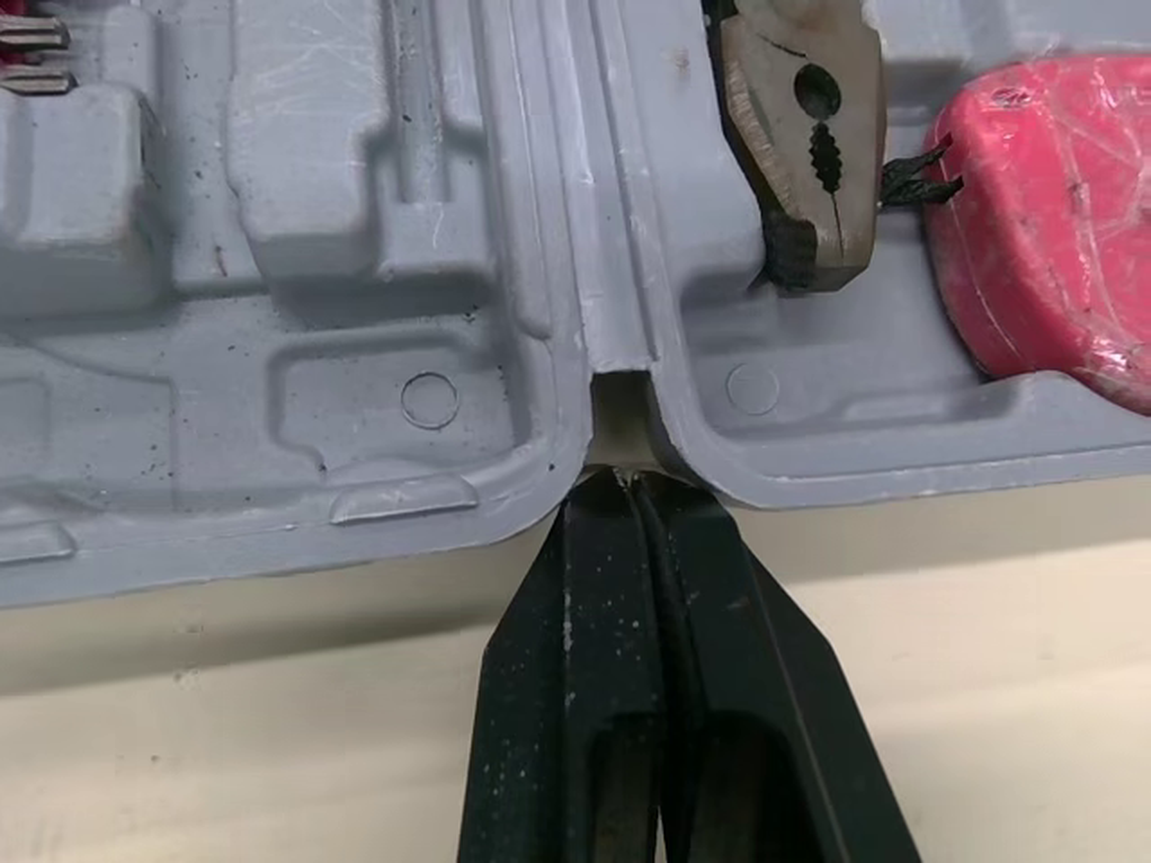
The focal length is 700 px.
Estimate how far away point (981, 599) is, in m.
0.106
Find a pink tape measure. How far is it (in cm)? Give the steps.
Location: (1052, 189)
Endpoints: (1036, 60), (1036, 371)
Apparent span = 371 - 60 = 311 px
True span ≈ 4.6 cm
Distance from the camera = focal length · true span / apparent span = 700 · 4.6 / 311 = 10.4 cm
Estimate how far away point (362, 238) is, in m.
0.092
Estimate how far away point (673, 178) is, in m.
0.093
